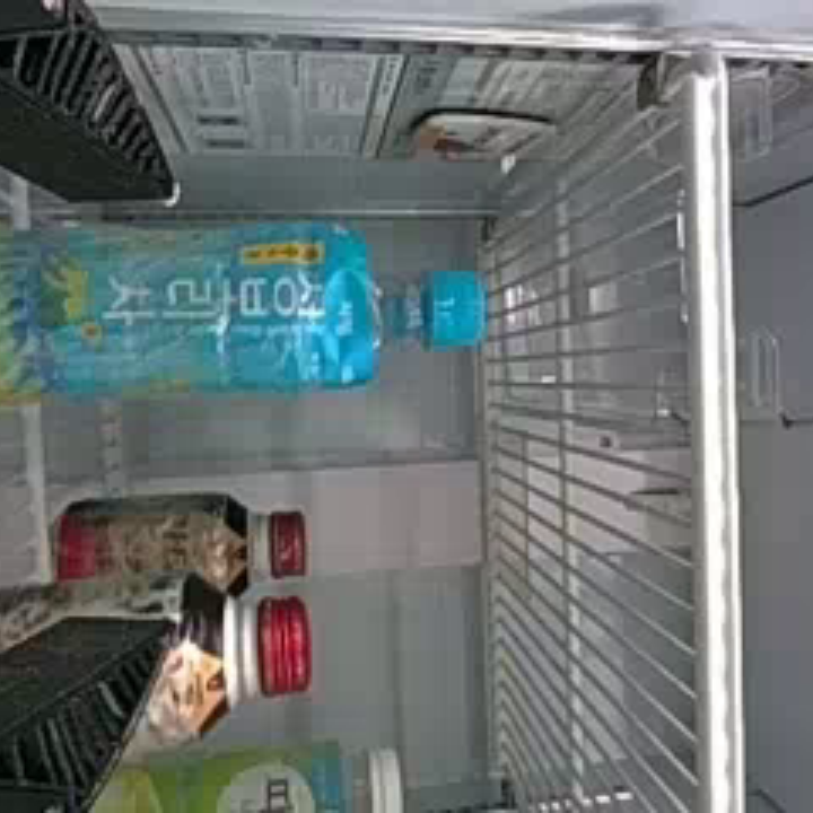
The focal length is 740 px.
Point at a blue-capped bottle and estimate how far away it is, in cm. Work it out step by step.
Position in the image: (174, 313)
Endpoints: (179, 226), (182, 389)
Size in pixels = √((182 - 179)² + (389 - 226)²) = 163 px
Real size ≈ 5.9 cm
Depth = focal length × real size / size in pixels = 740 × 5.9 / 163 = 26.8 cm
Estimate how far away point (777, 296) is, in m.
0.533
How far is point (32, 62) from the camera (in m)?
0.128
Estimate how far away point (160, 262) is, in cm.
25.1
